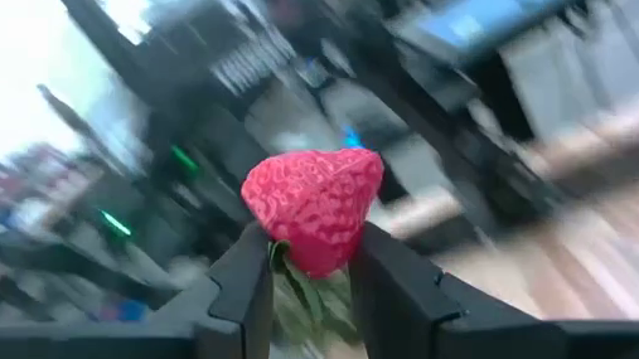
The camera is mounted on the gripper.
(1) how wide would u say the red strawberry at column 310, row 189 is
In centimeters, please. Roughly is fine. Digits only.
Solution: 3
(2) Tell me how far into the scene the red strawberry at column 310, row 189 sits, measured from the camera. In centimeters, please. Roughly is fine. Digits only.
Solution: 10
